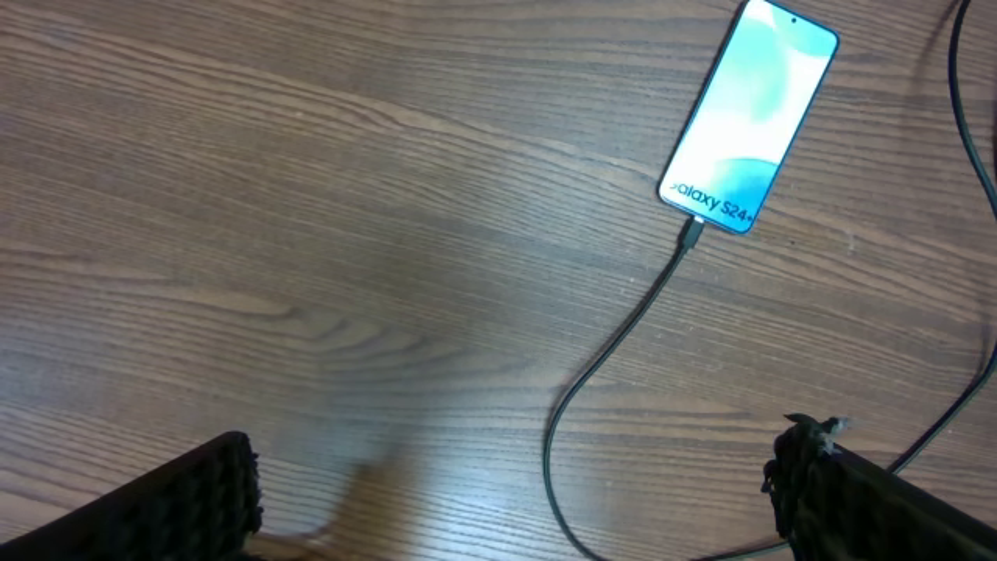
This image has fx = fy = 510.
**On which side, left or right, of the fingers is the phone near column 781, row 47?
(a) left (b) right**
b

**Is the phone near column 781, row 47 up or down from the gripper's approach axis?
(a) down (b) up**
b

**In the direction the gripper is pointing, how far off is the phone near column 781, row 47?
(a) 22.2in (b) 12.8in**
b

